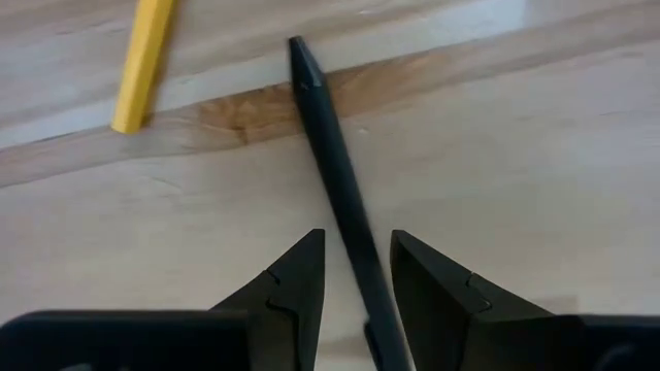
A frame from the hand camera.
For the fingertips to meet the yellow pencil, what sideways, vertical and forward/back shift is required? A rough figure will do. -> Left 62 mm, up 57 mm, back 3 mm.
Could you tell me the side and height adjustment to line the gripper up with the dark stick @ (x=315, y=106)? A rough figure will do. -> Left 15 mm, up 45 mm.
